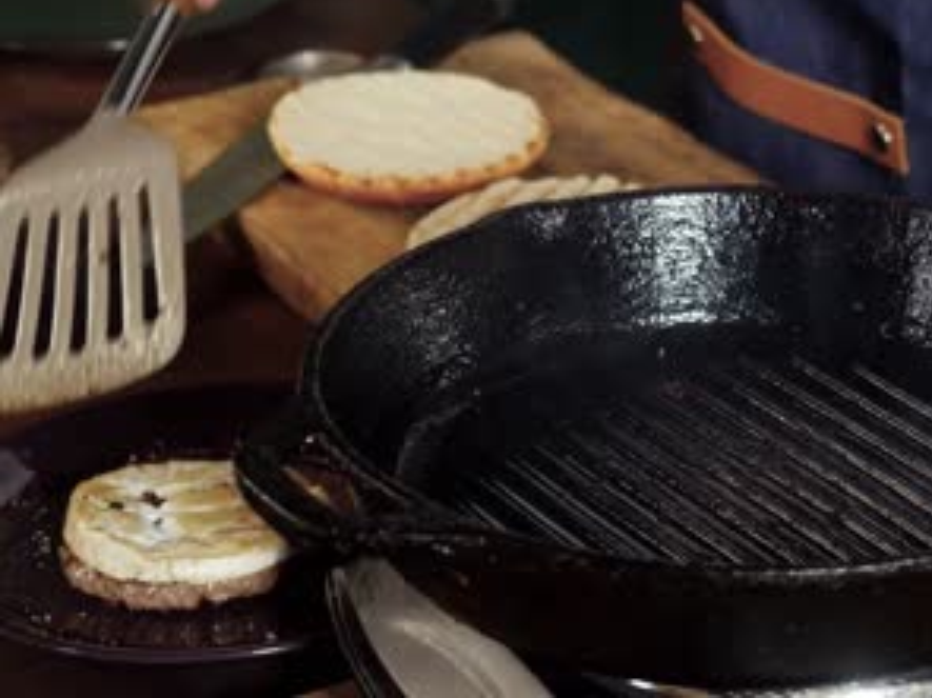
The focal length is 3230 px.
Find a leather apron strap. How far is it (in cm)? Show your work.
Location: (797, 99)
Edge pixels: (683, 23), (908, 159)
Size in the image = sqrt((908 - 683)**2 + (159 - 23)**2) = 263 px
Real size ~ 11.5 cm
Depth = focal length * real size / size in the image = 3230 * 11.5 / 263 = 141.2 cm
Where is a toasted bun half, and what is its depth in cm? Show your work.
Location: (405, 134)
Edge pixels: (270, 134), (548, 134)
Size in the image = 548 - 270 = 278 px
Real size ~ 11.5 cm
Depth = focal length * real size / size in the image = 3230 * 11.5 / 278 = 133.6 cm
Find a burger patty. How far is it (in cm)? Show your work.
Location: (162, 589)
Edge pixels: (67, 579), (270, 589)
Size in the image = sqrt((270 - 67)**2 + (589 - 579)**2) = 203 px
Real size ~ 6.4 cm
Depth = focal length * real size / size in the image = 3230 * 6.4 / 203 = 101.8 cm
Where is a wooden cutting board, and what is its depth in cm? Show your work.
Location: (374, 235)
Edge pixels: (184, 172), (740, 165)
Size in the image = sqrt((740 - 184)**2 + (172 - 165)**2) = 556 px
Real size ~ 23.4 cm
Depth = focal length * real size / size in the image = 3230 * 23.4 / 556 = 135.9 cm
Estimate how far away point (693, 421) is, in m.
1.02
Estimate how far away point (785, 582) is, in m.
0.86
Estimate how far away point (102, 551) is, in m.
1.03
